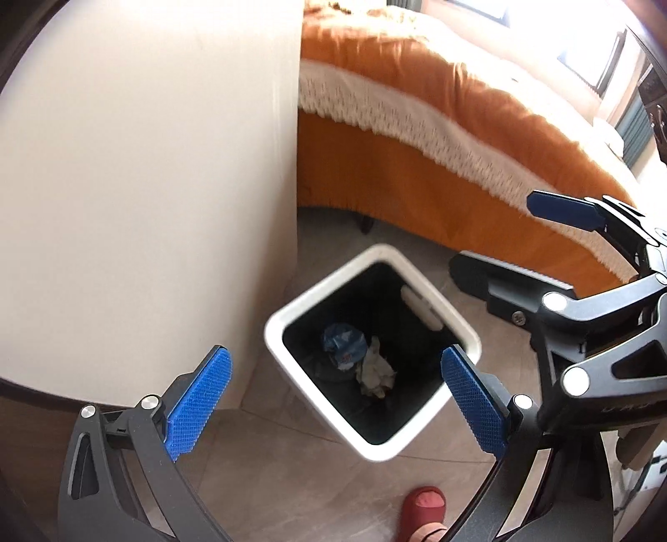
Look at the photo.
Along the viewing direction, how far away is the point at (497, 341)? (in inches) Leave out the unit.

23.9

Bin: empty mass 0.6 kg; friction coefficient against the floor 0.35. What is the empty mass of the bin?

The bin's empty mass is 0.6 kg.

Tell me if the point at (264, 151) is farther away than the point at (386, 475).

no

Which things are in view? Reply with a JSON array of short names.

["bin", "crumpled blue item", "crumpled white item", "bed", "bedspread", "slipper", "window", "curtain", "tiled floor", "gripper"]

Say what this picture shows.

A black gripper with blue pads is held above an open bin with a white rim on a tiled floor, beside a bed with an orange cover.

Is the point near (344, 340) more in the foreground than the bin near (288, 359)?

no

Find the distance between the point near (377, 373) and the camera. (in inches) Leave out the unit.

18.4

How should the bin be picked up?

Grip it by the rim and keep it upright so that nothing inside falls out.

